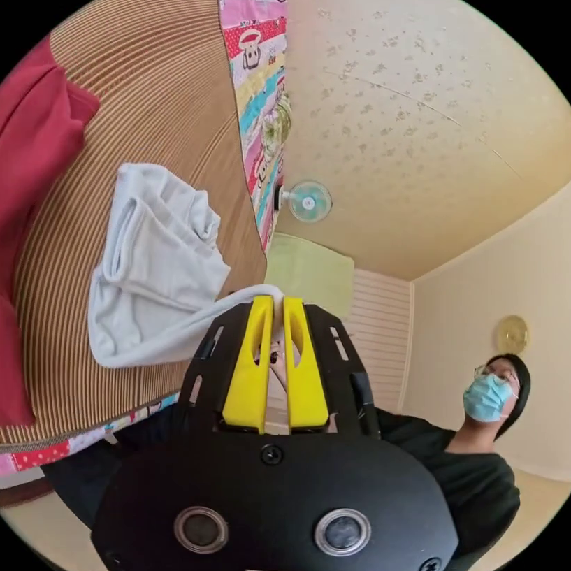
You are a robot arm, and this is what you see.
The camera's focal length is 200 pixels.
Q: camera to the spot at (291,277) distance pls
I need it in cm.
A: Close to 290.2 centimeters.
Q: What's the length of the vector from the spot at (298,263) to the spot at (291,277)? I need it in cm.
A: The distance is about 25.0 centimeters.
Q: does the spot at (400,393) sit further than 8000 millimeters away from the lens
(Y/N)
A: N
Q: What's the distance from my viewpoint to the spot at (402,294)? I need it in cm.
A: Close to 362.4 centimeters.
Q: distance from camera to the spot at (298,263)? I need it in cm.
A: It's roughly 295.8 centimeters from the lens.
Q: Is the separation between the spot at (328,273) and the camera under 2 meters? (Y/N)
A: N
